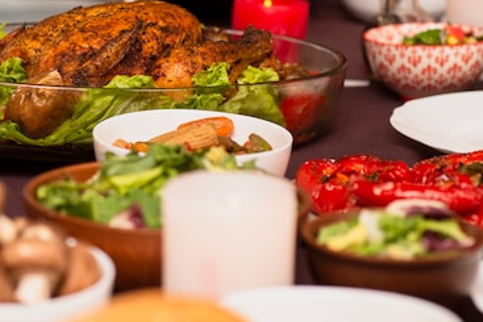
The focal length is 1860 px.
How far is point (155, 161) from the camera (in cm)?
122.8
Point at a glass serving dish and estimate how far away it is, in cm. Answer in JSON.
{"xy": [83, 108], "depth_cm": 143.4}
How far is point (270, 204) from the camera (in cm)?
111.6
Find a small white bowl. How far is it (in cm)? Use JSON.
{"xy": [174, 117], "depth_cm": 142.4}
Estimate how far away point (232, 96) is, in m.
1.47
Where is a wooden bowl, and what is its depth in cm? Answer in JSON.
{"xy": [115, 241], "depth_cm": 117.3}
